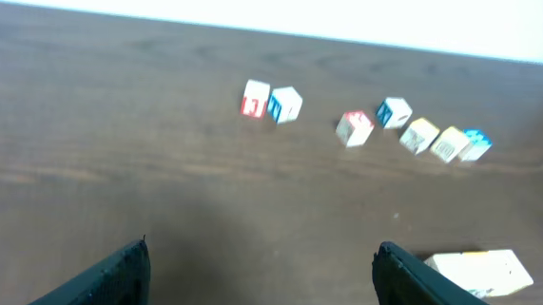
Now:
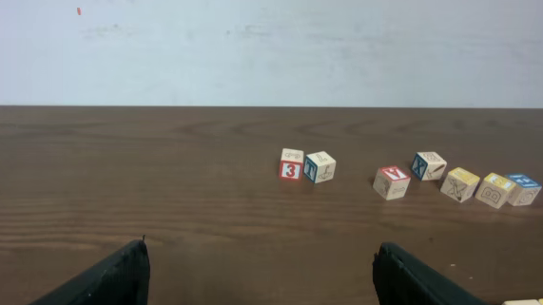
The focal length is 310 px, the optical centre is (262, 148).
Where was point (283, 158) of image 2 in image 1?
[247, 92]
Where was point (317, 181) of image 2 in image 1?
[279, 121]
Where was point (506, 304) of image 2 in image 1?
[434, 257]
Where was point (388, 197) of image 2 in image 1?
[349, 143]
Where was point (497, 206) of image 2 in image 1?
[448, 160]
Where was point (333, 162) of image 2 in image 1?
[299, 101]
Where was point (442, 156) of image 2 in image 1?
[409, 104]
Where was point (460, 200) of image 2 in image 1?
[416, 151]
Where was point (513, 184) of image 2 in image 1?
[467, 141]
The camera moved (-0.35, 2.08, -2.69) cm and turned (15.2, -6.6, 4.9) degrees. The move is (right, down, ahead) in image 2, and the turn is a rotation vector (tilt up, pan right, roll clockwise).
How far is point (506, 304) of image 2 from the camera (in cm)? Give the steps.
Same point in image 1: (434, 257)
Lens distortion: small
With the camera's turn undone = (434, 257) rotated by (-15.2, 6.6, -4.9) degrees = (530, 355)
Disparity in y = 355 − 304 = 51 px
Pixels from centre = 355 − 148 = 207 px
Depth = (focal length × move down − pixels from centre × move ahead) / disparity = (310 × 2.08 − 207 × (-2.69)) / 51 = (644.8 − (-556.83)) / 51 = 1201.63 / 51 = 23.6 cm
